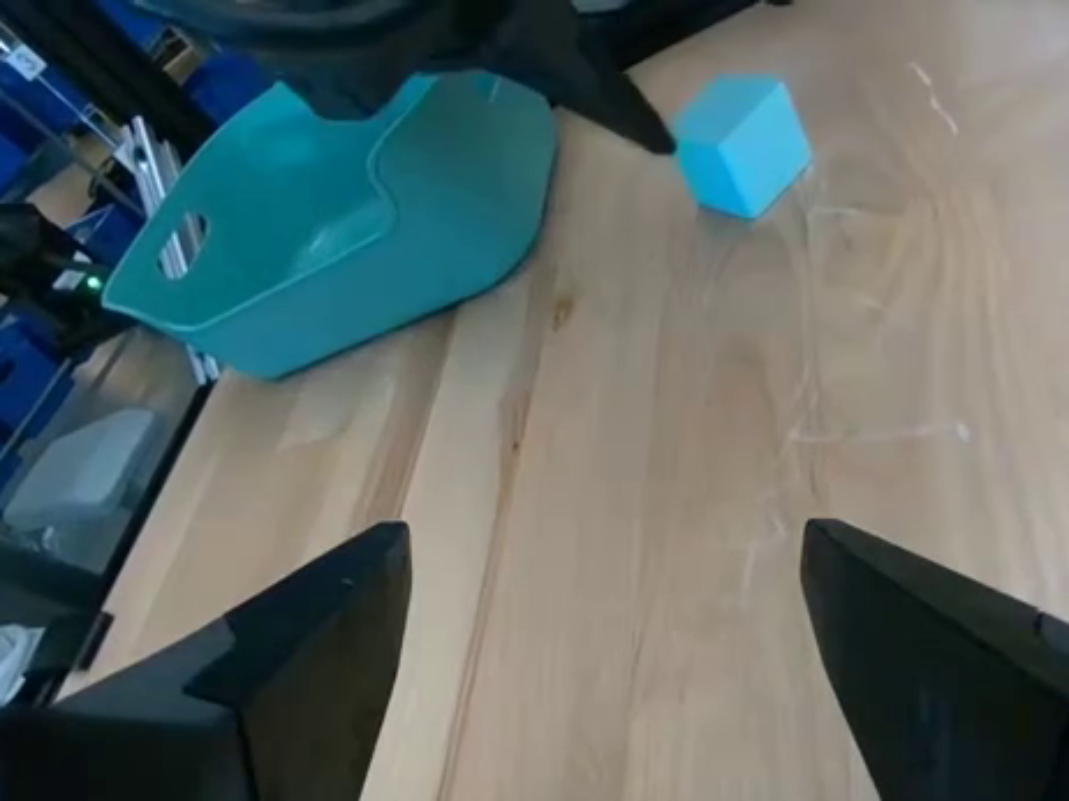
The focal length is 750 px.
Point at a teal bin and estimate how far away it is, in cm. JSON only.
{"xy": [359, 209], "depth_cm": 42.5}
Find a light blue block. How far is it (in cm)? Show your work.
Pixel: (741, 130)
Edges: (714, 79), (766, 208)
Span in pixels = sqrt((766 - 714)**2 + (208 - 79)**2) = 139 px
True span ~ 4.4 cm
Depth = focal length * true span / span in pixels = 750 * 4.4 / 139 = 23.7 cm
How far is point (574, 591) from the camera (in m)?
0.196
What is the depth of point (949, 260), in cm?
18.9
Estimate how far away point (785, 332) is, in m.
0.207
